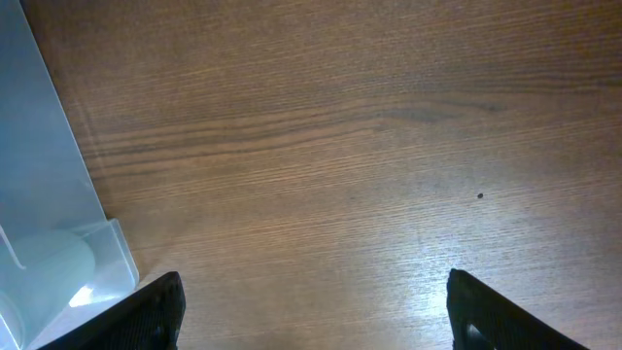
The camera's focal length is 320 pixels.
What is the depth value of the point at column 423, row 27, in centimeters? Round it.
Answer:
24 centimeters
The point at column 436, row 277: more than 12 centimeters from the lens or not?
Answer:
yes
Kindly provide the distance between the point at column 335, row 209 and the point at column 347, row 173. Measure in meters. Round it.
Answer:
0.03 meters
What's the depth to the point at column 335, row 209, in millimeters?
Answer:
274 millimeters
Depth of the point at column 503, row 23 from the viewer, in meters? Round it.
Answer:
0.24 meters
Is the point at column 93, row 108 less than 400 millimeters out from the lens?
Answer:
yes
